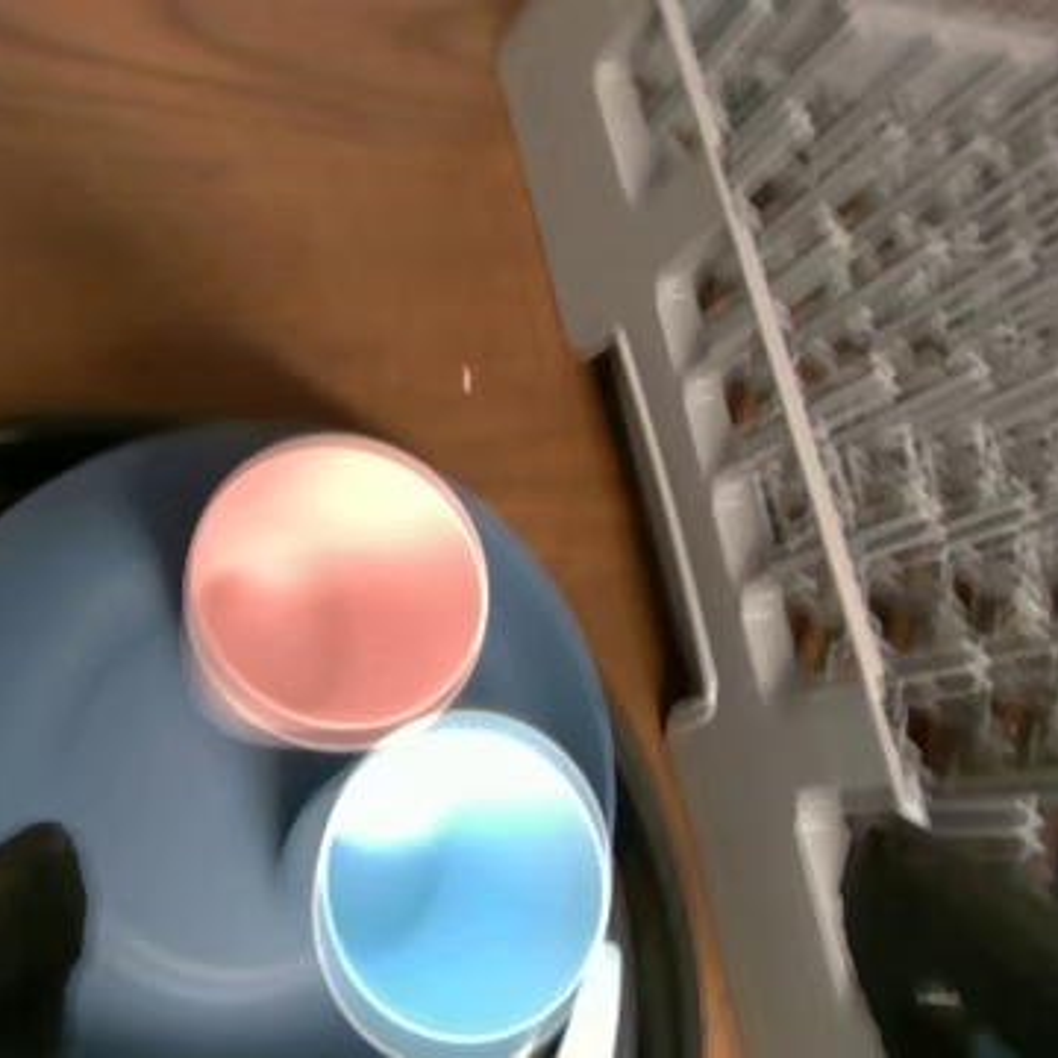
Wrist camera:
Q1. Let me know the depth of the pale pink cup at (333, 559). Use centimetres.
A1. 25.4 cm

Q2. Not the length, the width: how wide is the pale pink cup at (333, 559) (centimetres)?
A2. 7.5 cm

